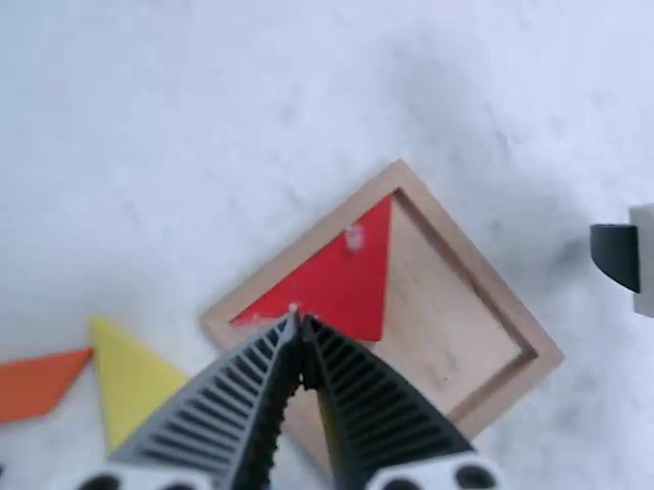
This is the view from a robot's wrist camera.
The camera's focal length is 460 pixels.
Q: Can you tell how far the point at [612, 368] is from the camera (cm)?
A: 22.0 cm
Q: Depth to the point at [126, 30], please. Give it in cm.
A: 20.9 cm
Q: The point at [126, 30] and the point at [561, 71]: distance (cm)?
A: 20.5 cm
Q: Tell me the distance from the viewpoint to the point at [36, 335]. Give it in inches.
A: 7.9 in
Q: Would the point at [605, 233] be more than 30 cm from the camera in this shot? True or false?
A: False
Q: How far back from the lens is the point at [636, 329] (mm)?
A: 222 mm
